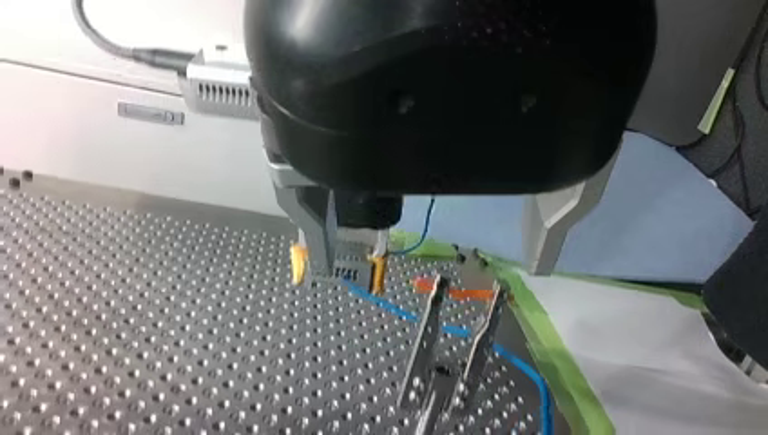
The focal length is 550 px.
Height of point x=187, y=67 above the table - 21 centimeters.
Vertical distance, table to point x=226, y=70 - 21 centimeters.
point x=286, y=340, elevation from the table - 0 centimeters.
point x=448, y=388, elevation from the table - 12 centimeters.
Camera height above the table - 25 centimeters.
